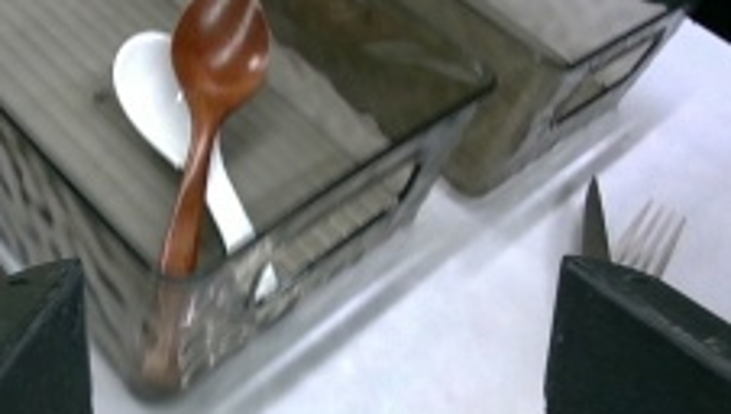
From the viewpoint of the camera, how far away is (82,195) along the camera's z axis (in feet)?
0.565

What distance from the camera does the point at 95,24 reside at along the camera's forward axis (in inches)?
13.08

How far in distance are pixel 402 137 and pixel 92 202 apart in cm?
9.8

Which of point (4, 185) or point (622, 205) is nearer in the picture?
point (4, 185)

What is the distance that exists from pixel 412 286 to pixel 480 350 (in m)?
0.036

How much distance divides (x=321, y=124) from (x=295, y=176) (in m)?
0.038

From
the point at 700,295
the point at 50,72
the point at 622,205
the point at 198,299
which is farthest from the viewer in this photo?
the point at 622,205

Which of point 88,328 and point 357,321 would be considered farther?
point 357,321

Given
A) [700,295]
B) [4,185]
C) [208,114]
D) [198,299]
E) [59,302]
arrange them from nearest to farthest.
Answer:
[59,302]
[198,299]
[4,185]
[208,114]
[700,295]

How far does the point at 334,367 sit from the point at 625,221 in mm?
176

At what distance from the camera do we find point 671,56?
47.4 centimetres

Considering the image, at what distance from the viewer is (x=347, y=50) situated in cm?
30.7

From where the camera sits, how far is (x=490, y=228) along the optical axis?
325 millimetres

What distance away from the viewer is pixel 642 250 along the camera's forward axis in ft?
1.134

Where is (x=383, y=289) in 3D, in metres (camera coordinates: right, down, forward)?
(0.006, 0.033, 0.283)

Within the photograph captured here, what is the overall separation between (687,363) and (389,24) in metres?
0.226

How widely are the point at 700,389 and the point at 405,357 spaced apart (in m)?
0.193

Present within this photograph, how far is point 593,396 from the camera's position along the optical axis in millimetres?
93

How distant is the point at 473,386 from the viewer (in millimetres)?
267

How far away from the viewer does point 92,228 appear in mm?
175

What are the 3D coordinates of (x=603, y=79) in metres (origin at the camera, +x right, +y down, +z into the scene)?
(0.107, -0.058, 0.345)

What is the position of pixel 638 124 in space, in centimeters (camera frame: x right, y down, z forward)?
(14.8, -4.4, 41.4)

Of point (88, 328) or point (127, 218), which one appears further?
point (127, 218)
